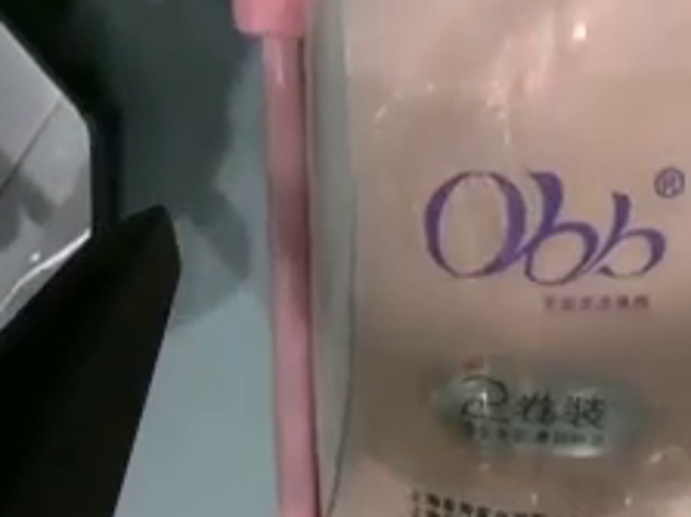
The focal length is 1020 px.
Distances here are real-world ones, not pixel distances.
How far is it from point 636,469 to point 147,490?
0.853m

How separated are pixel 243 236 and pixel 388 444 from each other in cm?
68.4

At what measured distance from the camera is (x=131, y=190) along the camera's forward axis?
0.813 meters

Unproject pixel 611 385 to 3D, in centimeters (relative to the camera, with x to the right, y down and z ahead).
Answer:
(3.4, 1.7, 13.1)

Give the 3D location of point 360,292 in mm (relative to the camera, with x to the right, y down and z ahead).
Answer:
(2, 5, 138)

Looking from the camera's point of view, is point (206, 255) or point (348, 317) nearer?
point (348, 317)

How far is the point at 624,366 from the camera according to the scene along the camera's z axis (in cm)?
13.0

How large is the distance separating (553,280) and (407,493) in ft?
0.135

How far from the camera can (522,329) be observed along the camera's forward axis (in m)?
0.129

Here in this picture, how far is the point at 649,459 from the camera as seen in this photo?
0.442 ft

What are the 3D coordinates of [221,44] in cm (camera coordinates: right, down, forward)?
(-8.9, -15.4, 76.3)

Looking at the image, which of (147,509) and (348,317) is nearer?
(348,317)

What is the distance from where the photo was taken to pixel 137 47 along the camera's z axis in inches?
30.12

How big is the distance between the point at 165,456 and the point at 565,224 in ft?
2.741

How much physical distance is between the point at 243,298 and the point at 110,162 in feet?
0.605

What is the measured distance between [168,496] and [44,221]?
1.154 ft

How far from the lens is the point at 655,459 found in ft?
0.442

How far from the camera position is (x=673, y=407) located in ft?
0.433

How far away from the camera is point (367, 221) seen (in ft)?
0.433

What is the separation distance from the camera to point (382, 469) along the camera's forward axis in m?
0.148
